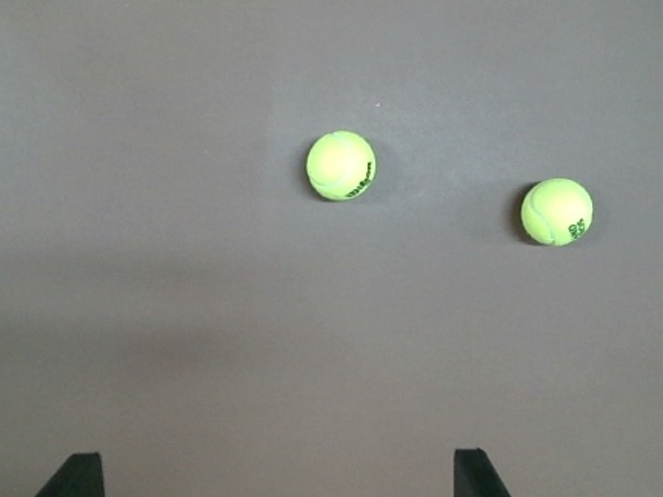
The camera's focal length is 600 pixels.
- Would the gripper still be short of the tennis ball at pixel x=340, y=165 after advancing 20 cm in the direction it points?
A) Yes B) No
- A) Yes
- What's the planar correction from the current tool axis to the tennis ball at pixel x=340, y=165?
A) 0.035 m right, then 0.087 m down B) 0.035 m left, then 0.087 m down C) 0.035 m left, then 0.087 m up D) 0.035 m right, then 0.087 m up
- D) 0.035 m right, then 0.087 m up
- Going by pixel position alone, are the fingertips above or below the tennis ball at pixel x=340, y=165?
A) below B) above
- A) below
